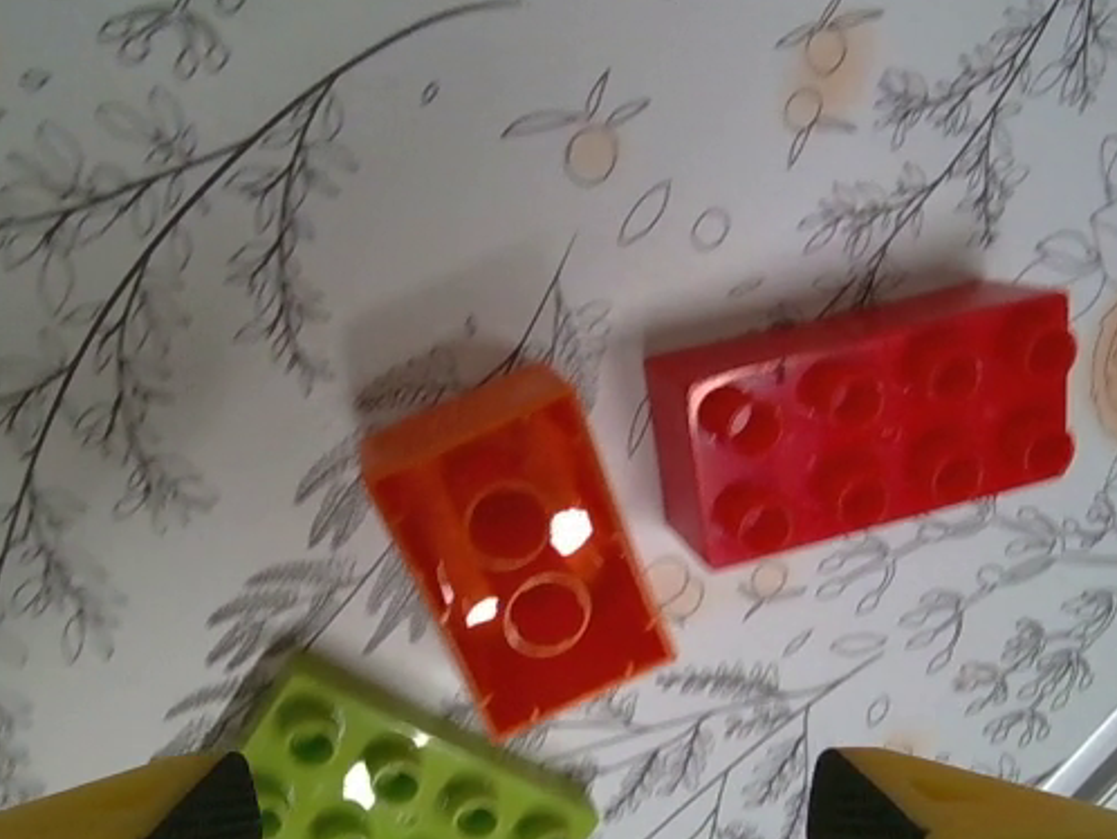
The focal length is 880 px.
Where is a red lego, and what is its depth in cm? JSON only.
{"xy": [866, 416], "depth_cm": 13.0}
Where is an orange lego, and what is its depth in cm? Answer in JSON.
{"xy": [514, 579], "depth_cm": 12.7}
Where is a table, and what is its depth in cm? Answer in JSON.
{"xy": [126, 382], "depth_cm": 13.0}
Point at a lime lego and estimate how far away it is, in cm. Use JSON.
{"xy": [407, 795], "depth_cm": 14.7}
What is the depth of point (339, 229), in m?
0.129
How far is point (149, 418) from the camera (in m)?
0.132
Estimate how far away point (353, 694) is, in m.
0.144
